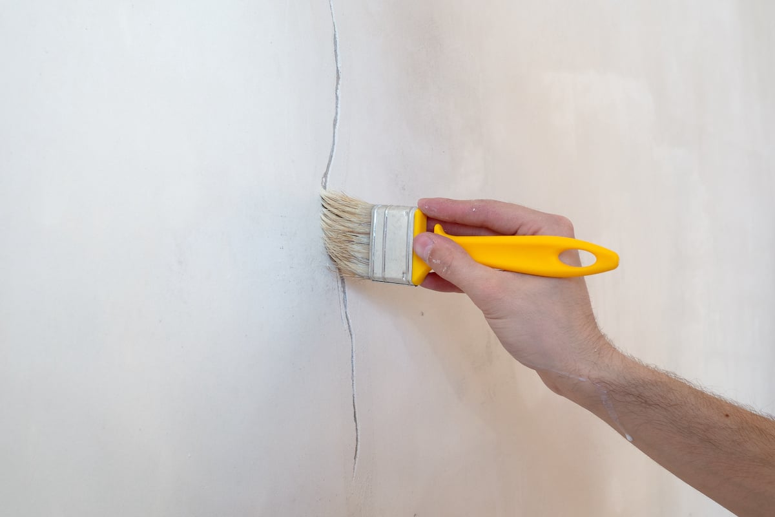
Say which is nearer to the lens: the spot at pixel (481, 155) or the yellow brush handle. yellow brush handle
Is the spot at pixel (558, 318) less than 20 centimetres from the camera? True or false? false
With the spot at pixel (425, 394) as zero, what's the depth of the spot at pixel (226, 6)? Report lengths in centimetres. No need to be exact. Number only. -14
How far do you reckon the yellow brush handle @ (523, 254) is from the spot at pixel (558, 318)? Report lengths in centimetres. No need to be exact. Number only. 5
